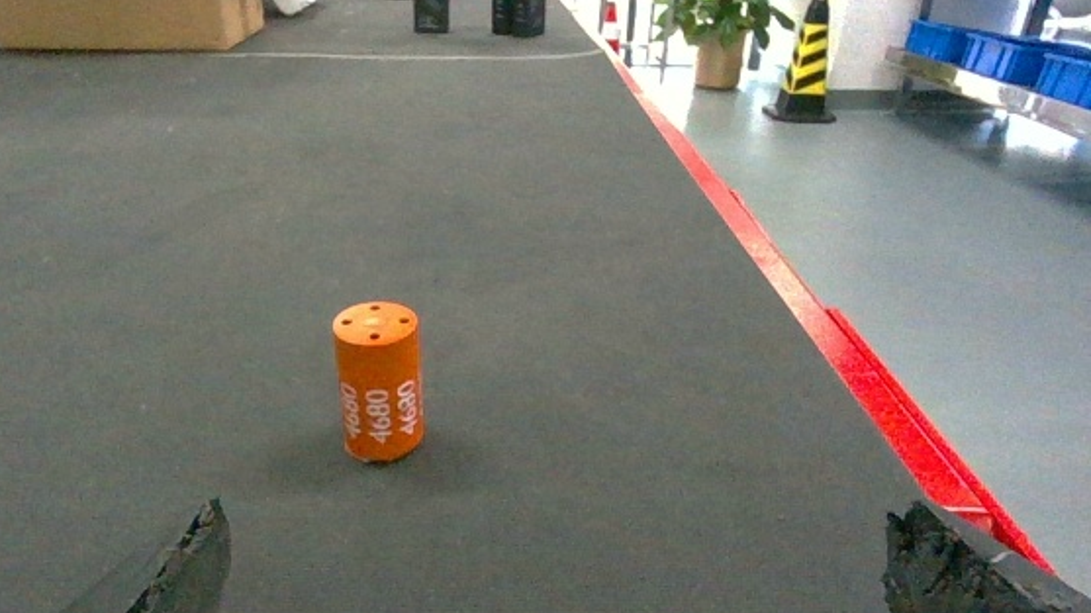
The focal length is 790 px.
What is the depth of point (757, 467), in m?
0.426
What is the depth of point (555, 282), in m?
0.633
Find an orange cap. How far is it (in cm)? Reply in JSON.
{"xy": [379, 380], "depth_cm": 39.9}
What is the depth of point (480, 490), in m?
0.407
